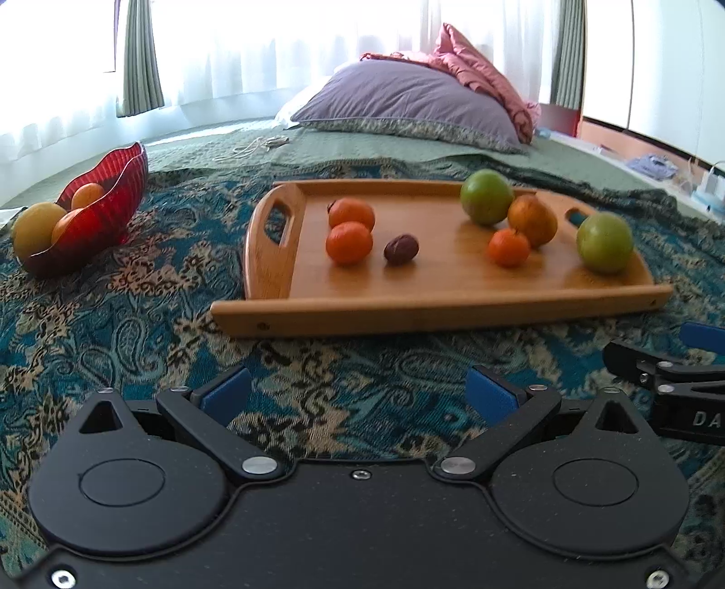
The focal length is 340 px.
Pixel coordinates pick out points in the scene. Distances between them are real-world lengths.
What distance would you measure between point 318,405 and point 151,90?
171.7cm

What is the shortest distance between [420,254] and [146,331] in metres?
0.222

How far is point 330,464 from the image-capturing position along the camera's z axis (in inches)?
2.44

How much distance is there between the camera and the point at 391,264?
0.871 ft

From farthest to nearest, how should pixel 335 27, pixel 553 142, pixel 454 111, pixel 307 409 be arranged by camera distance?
pixel 335 27, pixel 553 142, pixel 454 111, pixel 307 409

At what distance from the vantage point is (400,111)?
2.786 feet

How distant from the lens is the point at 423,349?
196 millimetres

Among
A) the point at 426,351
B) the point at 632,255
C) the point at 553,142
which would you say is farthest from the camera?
the point at 553,142

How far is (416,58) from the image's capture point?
101.8 centimetres

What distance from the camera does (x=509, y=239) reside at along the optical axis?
25.4cm

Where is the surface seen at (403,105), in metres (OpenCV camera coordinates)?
(0.120, -0.504, 0.847)

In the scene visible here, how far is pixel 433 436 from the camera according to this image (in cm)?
14.6

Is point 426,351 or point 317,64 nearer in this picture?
point 426,351

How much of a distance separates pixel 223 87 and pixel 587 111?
183.3 centimetres

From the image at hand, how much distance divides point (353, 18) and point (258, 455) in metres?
1.722

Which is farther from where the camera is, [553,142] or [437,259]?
[553,142]

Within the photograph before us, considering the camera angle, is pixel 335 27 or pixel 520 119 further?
pixel 335 27

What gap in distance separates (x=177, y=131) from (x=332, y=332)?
1739 millimetres

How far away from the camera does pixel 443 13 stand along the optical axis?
1200mm

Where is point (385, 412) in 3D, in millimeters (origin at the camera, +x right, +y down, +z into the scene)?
(12, 63, 158)

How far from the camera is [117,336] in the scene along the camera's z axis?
194mm

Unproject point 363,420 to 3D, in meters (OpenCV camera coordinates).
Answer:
(0.002, 0.065, 0.154)

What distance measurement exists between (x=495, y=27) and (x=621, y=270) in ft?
5.475
